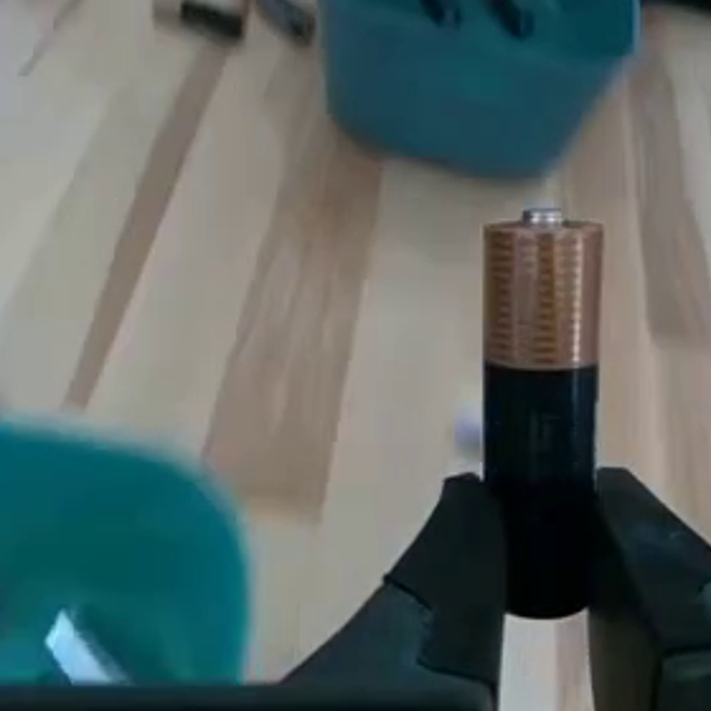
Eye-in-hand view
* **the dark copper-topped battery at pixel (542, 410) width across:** 13 mm.
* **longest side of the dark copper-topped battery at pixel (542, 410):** 45 mm.
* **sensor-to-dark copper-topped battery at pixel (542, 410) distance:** 95 mm.
